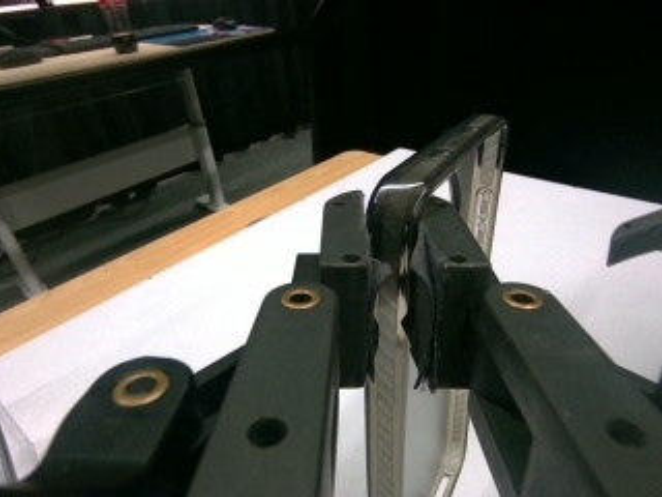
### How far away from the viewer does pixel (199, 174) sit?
Looks like 7.9 feet.

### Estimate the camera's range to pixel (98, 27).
Maybe 5.3 feet.

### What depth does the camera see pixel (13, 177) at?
About 5.6 feet.

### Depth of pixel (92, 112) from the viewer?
6.1 feet.

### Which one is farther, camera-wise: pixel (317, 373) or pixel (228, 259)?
Pixel (228, 259) sits farther back.

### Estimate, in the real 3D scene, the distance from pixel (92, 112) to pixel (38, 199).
Best guess: 1.6 feet.

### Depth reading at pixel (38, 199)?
5.1 feet from the camera.

